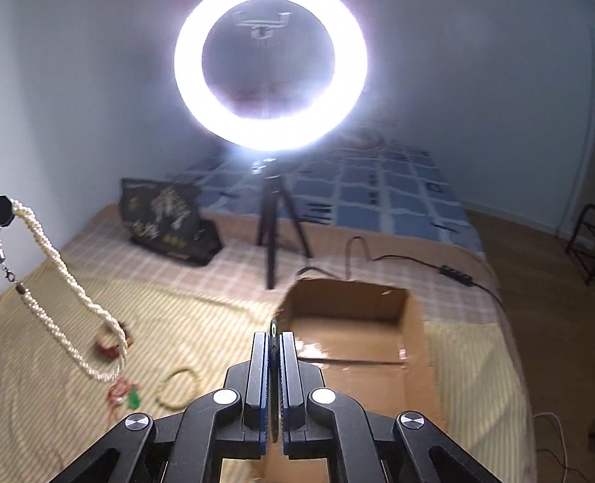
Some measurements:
Input: Distance from camera to the point at <469, 251> minus distance to the point at <446, 301>: what is it?
(A) 22 centimeters
(B) 14 centimeters
(C) 9 centimeters
(D) 6 centimeters
Output: (B)
Input: Distance from camera: which is greater, the point at <268, 466> or the point at <406, 164>?
(A) the point at <268, 466>
(B) the point at <406, 164>
Output: (B)
Input: distance from camera to the point at <57, 248>?
(A) 53 centimeters
(B) 30 centimeters
Output: (A)
